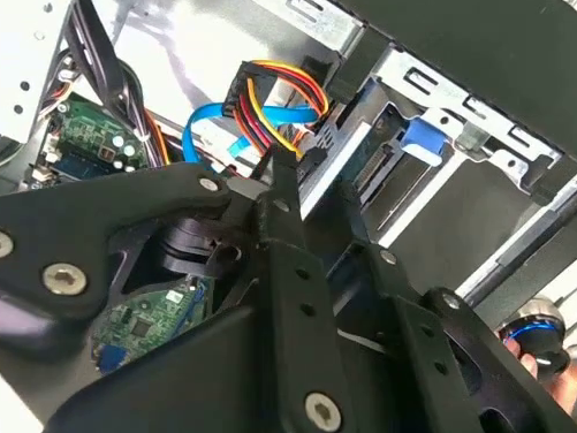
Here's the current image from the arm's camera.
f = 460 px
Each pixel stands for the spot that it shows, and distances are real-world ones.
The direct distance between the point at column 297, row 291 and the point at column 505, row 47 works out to 0.115 m.
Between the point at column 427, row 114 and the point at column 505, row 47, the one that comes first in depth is the point at column 505, row 47.
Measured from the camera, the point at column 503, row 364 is 0.102 m away.
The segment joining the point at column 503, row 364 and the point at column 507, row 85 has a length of 0.097 m.
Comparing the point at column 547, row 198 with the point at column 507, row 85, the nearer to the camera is the point at column 507, row 85.
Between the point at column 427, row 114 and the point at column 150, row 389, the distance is 0.147 m.
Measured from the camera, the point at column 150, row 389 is 0.062 m away.
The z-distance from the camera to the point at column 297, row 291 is 0.084 m.
